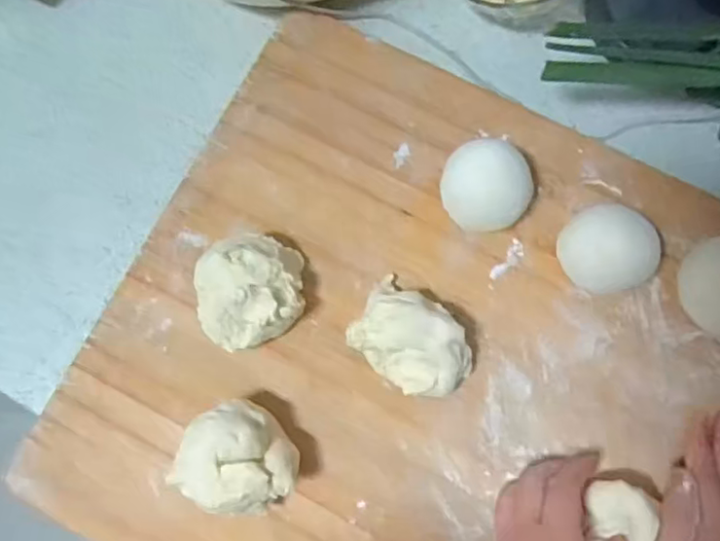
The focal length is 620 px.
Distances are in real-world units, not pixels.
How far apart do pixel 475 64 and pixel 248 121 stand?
182mm

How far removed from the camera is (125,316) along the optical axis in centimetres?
43.5

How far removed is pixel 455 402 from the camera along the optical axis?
41.5 centimetres

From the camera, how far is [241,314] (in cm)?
39.9

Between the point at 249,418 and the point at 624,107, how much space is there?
1.186 ft

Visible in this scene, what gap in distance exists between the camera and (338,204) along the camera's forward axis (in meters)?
0.448

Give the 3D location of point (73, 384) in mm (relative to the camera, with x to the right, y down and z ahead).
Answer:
(-199, 79, 427)

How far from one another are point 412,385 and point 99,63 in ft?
1.177

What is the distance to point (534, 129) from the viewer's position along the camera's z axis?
1.479 ft

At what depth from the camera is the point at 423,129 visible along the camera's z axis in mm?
453

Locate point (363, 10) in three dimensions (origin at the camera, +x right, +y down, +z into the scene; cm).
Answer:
(0.3, -20.9, 49.3)

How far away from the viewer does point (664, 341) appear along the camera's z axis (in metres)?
0.421

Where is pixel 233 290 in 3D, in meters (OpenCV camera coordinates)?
(-0.080, 0.013, 0.388)

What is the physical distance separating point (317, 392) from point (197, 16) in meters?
0.313

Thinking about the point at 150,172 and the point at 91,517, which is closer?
the point at 91,517

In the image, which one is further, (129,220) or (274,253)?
(129,220)

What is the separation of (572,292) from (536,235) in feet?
0.152

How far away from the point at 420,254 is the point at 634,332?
0.511 feet

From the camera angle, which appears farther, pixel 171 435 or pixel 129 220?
pixel 129 220

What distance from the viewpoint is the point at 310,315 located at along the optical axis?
17.04 inches

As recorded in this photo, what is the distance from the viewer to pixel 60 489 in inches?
16.28
